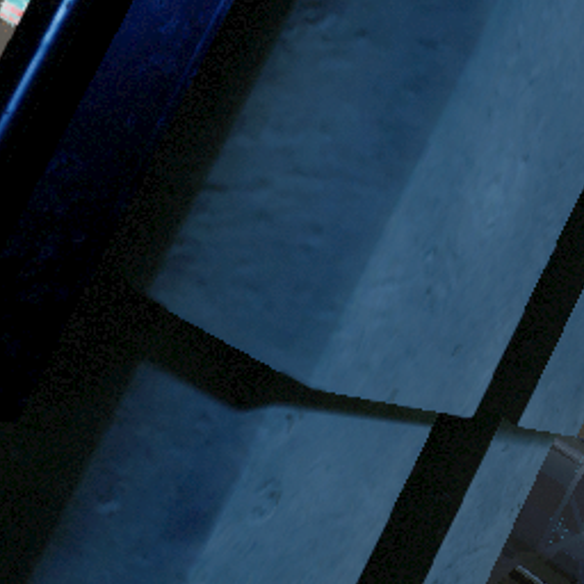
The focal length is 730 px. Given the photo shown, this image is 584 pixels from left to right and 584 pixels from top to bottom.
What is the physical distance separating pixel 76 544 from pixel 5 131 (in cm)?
64

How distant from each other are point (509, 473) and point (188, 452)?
1.54 m

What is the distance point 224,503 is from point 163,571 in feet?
0.44

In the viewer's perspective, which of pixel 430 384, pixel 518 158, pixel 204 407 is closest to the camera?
pixel 204 407

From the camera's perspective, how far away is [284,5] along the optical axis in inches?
41.6

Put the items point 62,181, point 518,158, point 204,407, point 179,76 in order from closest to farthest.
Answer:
point 62,181 < point 179,76 < point 204,407 < point 518,158

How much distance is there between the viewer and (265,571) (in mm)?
1391

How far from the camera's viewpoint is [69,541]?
1.17 meters

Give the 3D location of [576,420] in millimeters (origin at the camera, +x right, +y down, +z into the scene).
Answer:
(868, 364, 2644)

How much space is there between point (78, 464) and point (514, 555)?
461 inches

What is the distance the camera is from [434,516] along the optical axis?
2215 mm

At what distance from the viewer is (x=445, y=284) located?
4.40ft

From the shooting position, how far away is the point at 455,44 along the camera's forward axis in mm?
1064

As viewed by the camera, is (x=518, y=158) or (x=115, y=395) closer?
(x=115, y=395)

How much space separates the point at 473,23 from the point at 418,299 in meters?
0.45

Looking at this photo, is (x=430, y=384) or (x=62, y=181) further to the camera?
(x=430, y=384)

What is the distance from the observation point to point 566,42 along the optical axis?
4.30 feet

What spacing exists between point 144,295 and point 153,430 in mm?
209

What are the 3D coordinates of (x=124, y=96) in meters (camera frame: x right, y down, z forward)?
(-0.24, -0.27, 0.99)

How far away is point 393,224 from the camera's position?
3.60 feet

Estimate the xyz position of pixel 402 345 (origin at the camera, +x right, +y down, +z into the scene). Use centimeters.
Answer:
(17, 7, 131)

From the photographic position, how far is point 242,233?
1081mm

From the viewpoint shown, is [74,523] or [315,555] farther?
[315,555]
